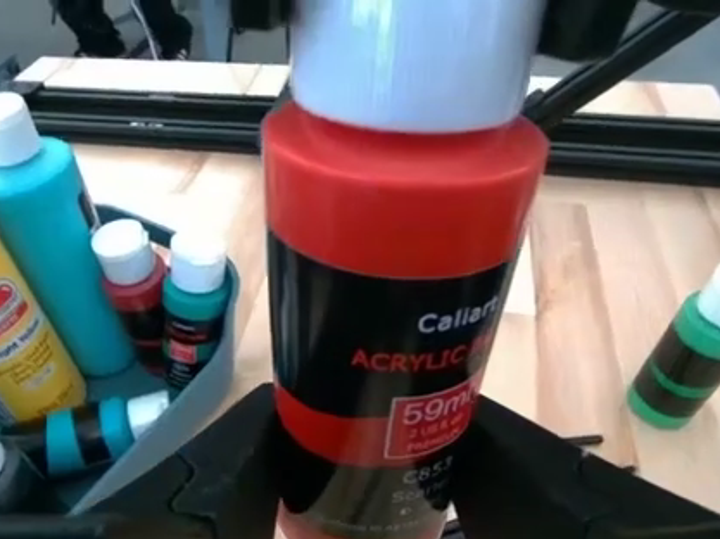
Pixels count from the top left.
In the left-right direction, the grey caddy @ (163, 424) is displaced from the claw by 8.0 cm to the left.
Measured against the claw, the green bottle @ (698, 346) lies right.
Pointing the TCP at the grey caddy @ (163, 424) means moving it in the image down.
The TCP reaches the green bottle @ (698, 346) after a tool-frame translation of 17.0 cm to the right, 4.7 cm down and 14.3 cm forward.
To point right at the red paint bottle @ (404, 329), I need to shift 0.1 cm to the right and 3.1 cm up.
